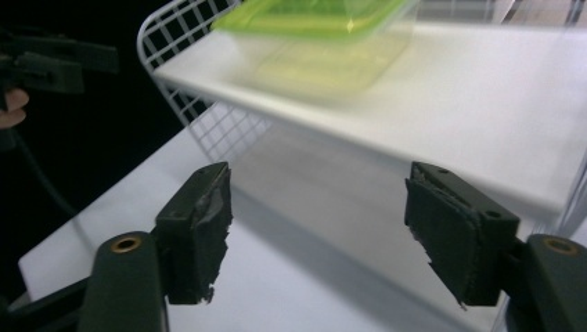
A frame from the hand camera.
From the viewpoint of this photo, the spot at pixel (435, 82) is 20.1 cm away.
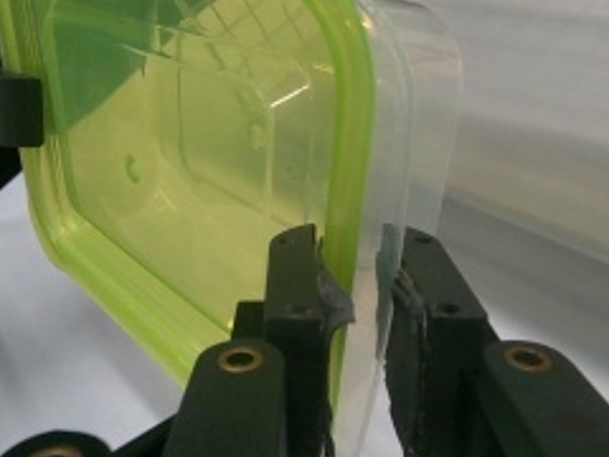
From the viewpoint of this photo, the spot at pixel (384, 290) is 9.4 cm away.
